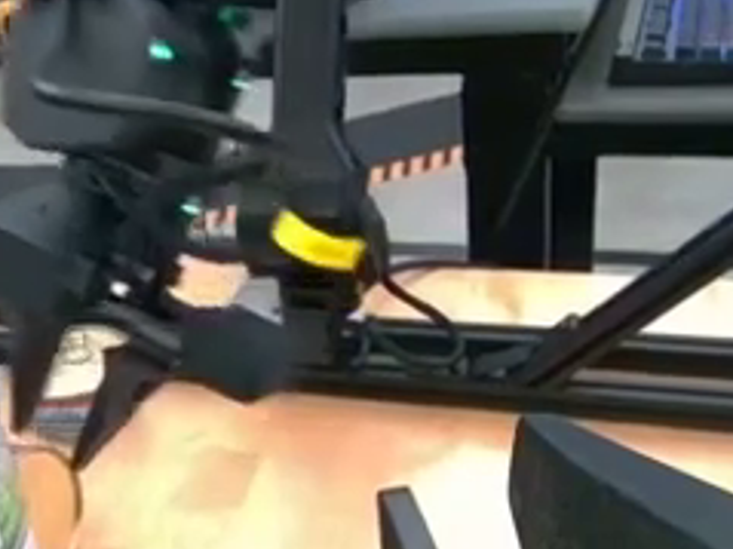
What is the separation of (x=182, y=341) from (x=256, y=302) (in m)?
0.322

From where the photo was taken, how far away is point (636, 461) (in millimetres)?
99

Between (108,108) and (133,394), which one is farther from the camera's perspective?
(133,394)

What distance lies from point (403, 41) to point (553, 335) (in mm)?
364

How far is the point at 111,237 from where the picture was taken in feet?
1.314

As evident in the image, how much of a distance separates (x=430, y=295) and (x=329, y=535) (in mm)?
263

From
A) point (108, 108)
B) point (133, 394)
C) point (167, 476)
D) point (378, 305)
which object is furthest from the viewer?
point (378, 305)

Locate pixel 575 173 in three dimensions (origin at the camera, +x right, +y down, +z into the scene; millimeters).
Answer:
(195, -98, 1043)

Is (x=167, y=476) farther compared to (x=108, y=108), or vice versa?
(x=167, y=476)

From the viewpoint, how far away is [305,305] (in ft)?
2.221

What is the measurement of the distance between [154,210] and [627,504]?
0.335 metres

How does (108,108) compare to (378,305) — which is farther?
(378,305)

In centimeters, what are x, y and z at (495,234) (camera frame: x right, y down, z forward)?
(11.3, -3.6, 97.6)

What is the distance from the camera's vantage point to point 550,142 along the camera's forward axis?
908 millimetres

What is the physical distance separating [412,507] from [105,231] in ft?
0.537

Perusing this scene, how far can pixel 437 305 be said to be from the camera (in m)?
0.786

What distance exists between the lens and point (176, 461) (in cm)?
64.7

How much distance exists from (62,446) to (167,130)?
363 millimetres

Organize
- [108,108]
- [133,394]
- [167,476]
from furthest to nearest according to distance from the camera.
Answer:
[167,476], [133,394], [108,108]

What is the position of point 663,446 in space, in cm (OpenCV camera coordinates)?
(17.1, 10.3, 64.2)

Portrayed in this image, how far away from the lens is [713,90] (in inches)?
35.17

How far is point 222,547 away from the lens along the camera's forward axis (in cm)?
57.6

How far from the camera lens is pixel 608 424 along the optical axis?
66.5 cm
